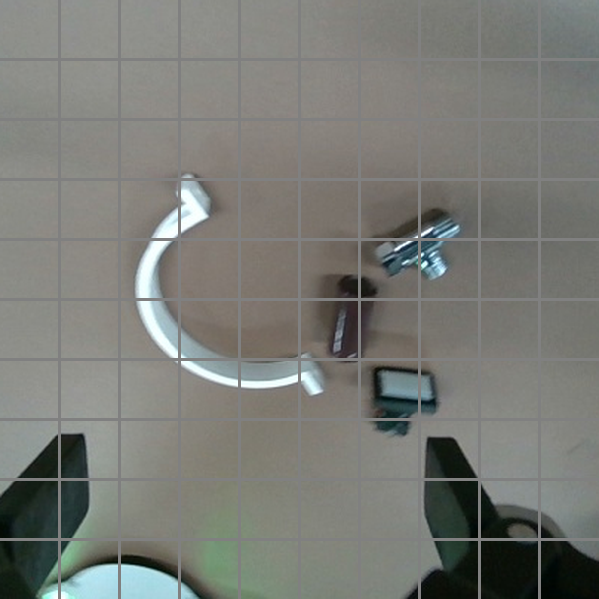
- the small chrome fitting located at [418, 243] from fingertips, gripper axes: 98 mm to the right, 46 mm up and 241 mm forward
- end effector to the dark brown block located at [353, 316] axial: 255 mm
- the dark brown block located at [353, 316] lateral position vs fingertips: 54 mm to the right
